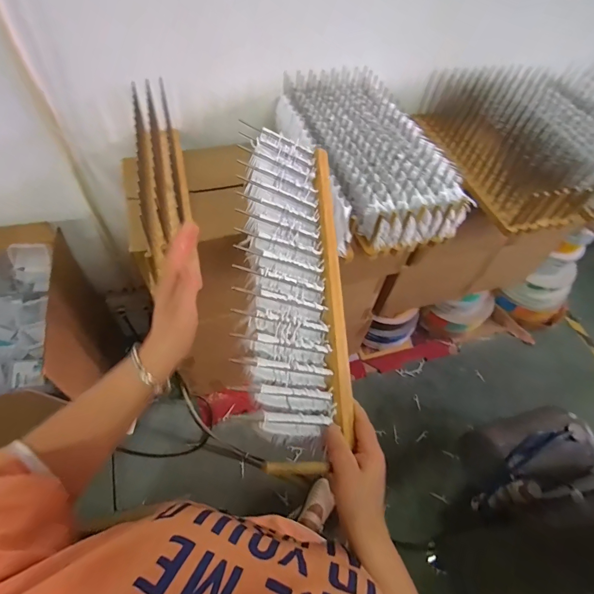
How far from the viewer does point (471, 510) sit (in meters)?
1.123

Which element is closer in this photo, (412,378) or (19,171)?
(19,171)

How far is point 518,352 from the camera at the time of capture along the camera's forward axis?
1.685 metres

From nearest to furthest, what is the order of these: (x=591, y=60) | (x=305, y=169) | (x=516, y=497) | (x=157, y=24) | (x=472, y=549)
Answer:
1. (x=305, y=169)
2. (x=157, y=24)
3. (x=516, y=497)
4. (x=472, y=549)
5. (x=591, y=60)

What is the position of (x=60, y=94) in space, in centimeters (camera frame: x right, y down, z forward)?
(-50.6, -43.4, 78.9)

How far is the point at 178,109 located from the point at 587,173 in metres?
0.987

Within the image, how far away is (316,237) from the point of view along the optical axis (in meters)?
0.523

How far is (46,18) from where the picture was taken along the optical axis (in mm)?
694

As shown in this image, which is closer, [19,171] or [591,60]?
[19,171]

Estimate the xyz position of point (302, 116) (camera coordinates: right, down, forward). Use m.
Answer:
(0.013, -0.414, 0.845)

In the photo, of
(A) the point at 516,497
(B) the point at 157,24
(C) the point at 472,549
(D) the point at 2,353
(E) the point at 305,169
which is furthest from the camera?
(C) the point at 472,549

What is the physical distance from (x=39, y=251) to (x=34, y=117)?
12.53 inches

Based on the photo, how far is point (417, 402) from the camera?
58.24 inches

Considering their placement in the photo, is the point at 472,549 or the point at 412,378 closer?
the point at 472,549

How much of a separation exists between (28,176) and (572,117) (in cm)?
142.2

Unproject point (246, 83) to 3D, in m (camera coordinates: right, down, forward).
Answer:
(-0.124, -0.527, 0.909)

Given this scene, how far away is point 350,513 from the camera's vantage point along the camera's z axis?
1.188 feet

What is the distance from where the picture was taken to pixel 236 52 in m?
0.856

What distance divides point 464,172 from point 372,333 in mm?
781

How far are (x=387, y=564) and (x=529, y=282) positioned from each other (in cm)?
162.5

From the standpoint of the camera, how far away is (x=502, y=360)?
1.713 meters

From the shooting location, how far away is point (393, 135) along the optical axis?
2.700 ft

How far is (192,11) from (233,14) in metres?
0.088
